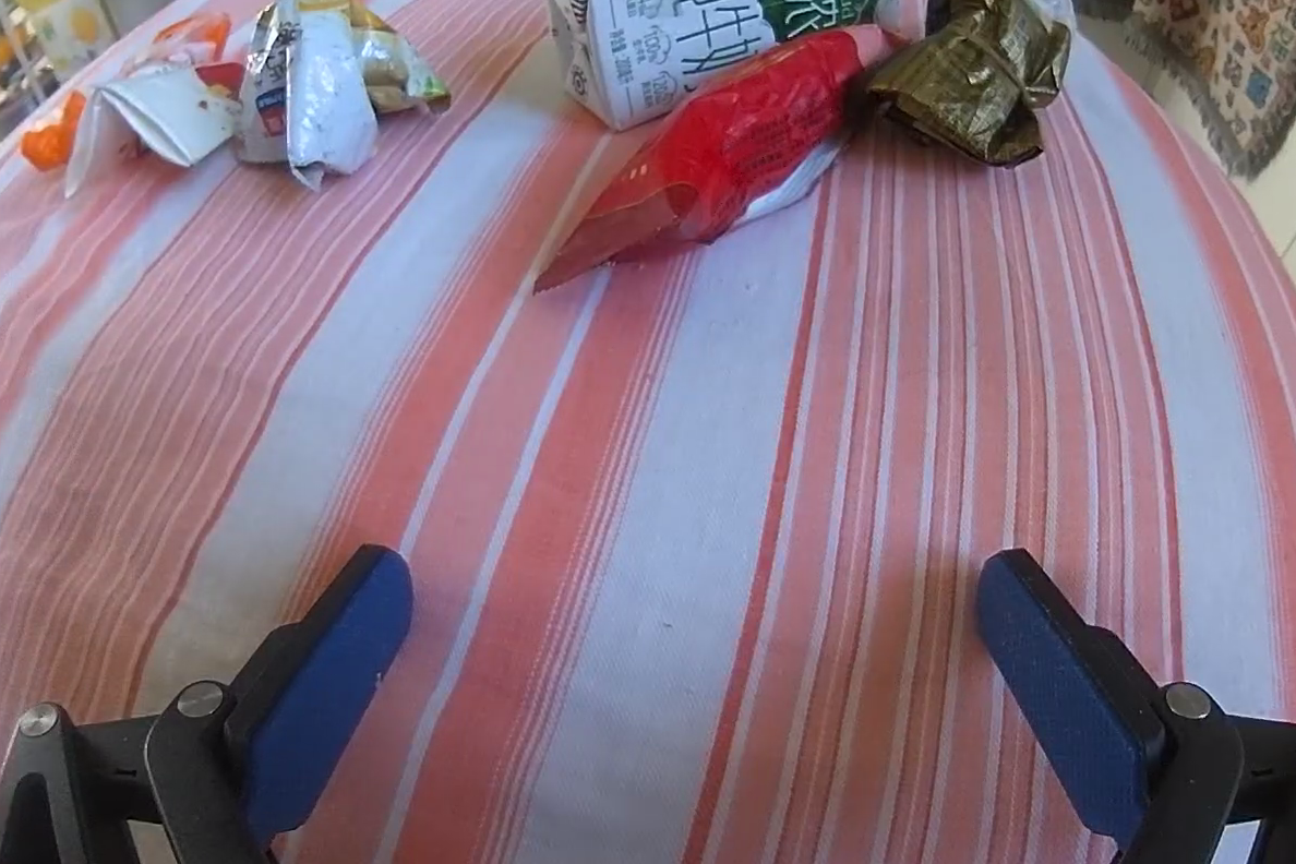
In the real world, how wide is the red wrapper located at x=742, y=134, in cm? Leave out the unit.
2.7
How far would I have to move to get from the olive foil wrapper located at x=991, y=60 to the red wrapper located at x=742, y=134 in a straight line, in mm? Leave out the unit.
79
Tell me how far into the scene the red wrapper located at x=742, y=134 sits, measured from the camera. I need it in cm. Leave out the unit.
14.5
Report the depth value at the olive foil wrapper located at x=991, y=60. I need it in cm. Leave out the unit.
15.8
